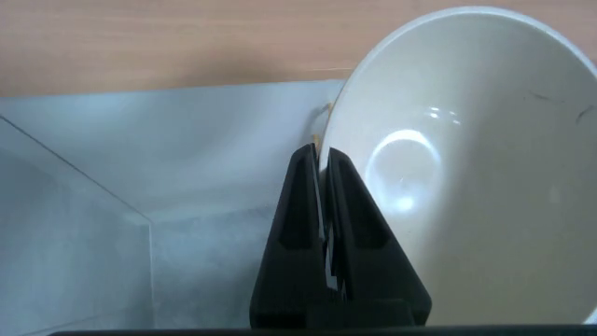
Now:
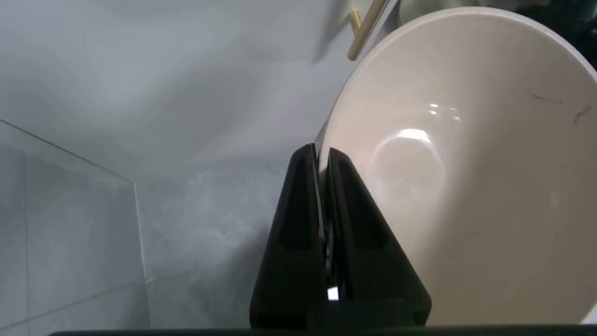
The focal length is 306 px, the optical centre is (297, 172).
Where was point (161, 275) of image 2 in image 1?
[167, 302]
